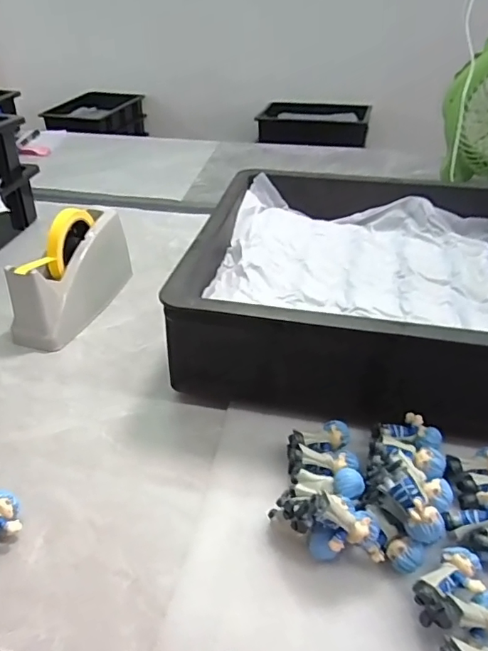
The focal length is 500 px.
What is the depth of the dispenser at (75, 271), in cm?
66.1
